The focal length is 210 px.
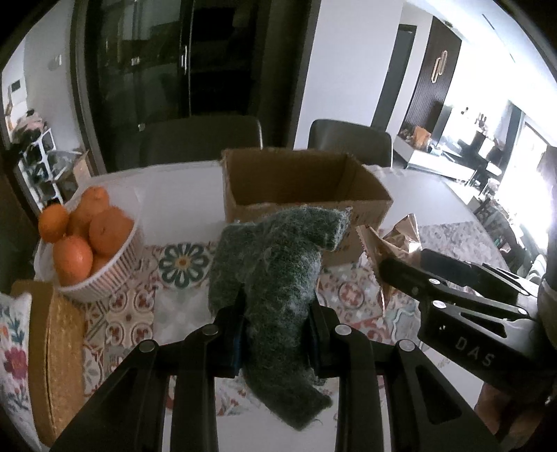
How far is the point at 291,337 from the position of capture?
0.081 metres

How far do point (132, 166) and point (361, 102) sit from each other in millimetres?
1808

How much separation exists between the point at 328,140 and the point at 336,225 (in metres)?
0.651

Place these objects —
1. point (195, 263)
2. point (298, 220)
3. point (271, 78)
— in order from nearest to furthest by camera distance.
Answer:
point (298, 220) → point (195, 263) → point (271, 78)

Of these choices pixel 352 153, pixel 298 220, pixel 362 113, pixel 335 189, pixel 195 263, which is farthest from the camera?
pixel 362 113

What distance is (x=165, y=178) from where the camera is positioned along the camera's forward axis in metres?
0.492

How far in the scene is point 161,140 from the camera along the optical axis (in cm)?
50.4

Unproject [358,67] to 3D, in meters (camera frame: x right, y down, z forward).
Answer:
(0.551, -1.132, 1.020)

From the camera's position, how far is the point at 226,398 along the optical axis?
216mm

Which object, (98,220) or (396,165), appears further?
(396,165)

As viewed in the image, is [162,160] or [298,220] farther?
[162,160]

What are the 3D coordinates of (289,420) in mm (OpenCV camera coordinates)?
(6, 80, 68)

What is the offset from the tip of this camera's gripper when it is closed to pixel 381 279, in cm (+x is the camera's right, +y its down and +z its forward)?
(7.5, -0.4, 0.6)

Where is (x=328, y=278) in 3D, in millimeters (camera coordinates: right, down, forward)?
(91, 73, 361)

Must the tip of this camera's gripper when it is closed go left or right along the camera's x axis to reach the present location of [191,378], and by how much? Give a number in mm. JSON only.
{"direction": "left", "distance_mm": 26}

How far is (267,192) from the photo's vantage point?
39.2 cm

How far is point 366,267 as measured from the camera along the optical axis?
38.5 centimetres

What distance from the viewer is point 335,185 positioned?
1.368 feet

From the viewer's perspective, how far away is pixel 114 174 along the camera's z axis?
0.490m

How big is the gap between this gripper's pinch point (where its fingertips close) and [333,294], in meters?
0.239

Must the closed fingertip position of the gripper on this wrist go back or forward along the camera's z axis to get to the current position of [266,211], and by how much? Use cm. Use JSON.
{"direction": "forward", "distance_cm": 10.3}

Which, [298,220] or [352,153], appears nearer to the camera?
[298,220]

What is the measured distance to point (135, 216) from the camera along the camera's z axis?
13.12 inches

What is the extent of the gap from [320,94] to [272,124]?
0.463 meters

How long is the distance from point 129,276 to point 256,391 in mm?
333

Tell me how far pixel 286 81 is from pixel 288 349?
1609 mm

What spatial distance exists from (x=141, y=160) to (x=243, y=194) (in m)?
0.386
